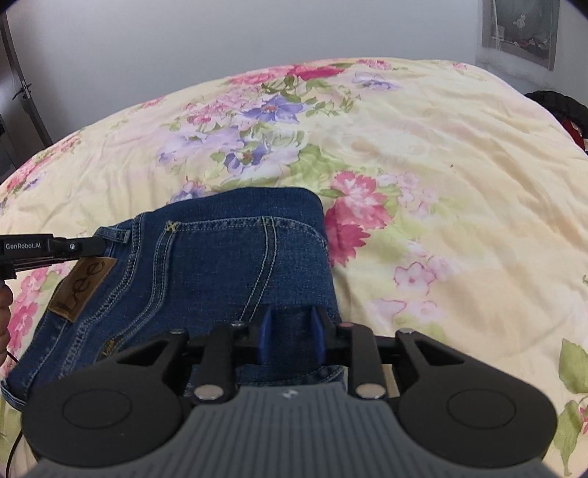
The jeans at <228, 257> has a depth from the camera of 184 mm.
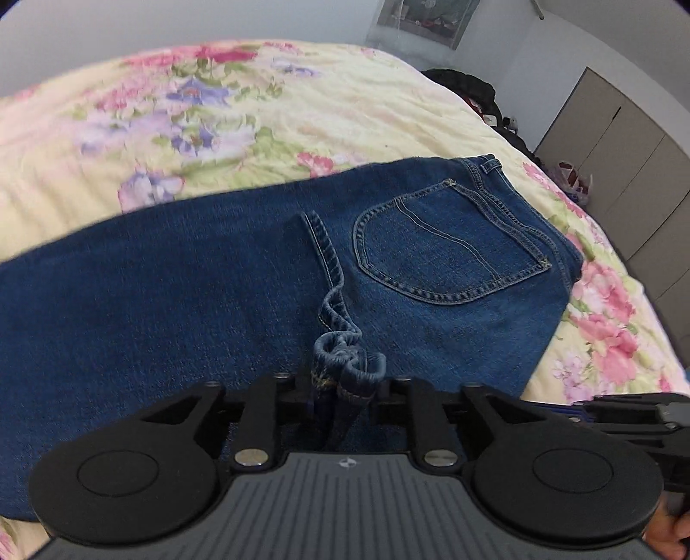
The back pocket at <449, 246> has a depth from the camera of 271 mm.
